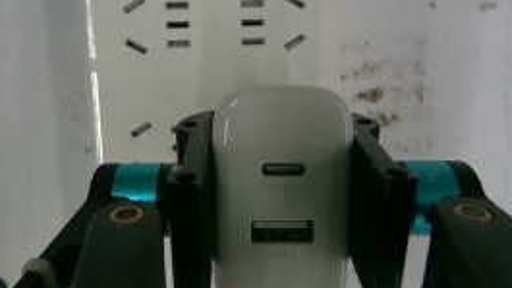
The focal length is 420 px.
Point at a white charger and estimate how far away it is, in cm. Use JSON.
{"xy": [283, 126], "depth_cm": 9.0}
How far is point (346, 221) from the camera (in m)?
0.093
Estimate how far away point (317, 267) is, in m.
0.093
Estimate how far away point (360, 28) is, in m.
0.171
